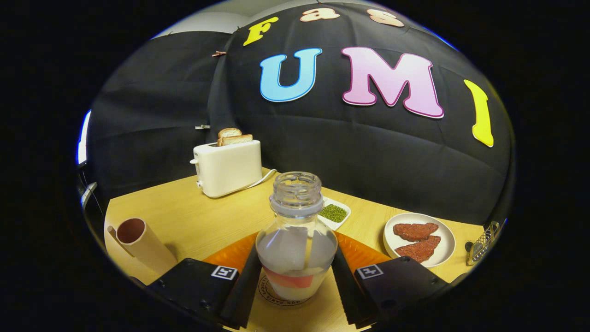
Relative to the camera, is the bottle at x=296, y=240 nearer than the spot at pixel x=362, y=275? nope
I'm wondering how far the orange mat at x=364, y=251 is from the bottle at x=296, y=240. 5.6cm
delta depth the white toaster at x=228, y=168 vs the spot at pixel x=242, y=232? 14.7cm
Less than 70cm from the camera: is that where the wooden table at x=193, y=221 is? yep
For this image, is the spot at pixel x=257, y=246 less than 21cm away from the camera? yep
